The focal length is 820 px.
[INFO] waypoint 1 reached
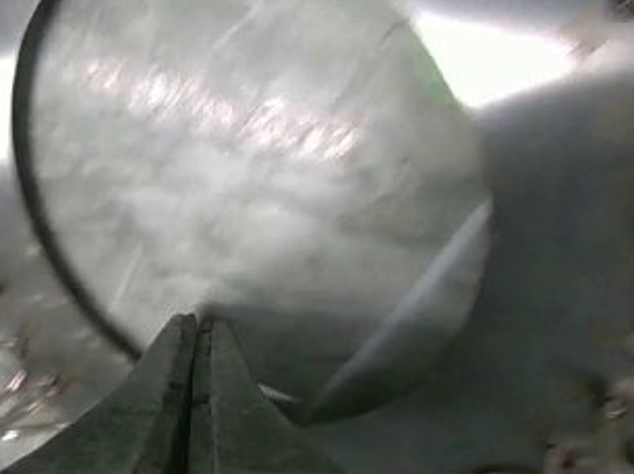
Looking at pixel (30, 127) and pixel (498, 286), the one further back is pixel (30, 127).
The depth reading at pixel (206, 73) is 0.131 m.
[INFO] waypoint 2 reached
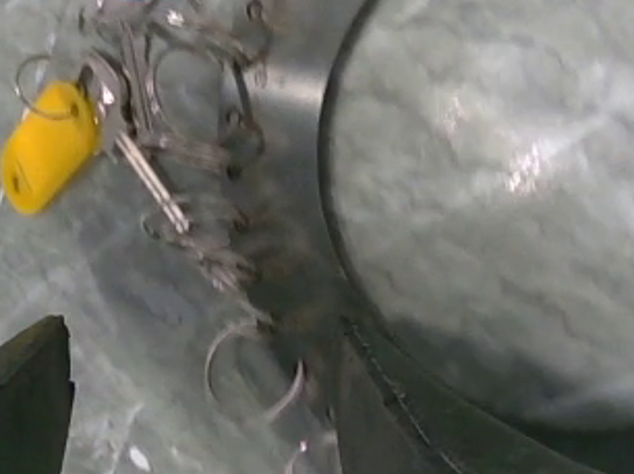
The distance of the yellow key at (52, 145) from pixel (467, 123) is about 0.114 m.
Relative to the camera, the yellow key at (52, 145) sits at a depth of 0.207 m.
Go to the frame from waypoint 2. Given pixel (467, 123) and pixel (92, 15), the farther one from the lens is pixel (92, 15).
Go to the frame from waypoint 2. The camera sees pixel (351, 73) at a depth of 0.157 m.
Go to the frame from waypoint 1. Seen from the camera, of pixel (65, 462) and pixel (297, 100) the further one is pixel (297, 100).
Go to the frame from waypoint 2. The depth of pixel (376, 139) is 0.157 m.
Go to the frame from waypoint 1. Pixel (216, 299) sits 0.147 m from the camera.
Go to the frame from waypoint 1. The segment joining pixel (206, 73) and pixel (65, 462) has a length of 0.071 m.
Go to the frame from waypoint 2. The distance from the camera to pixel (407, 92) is 0.151 m.
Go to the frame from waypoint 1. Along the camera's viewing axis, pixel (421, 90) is 0.120 m out.
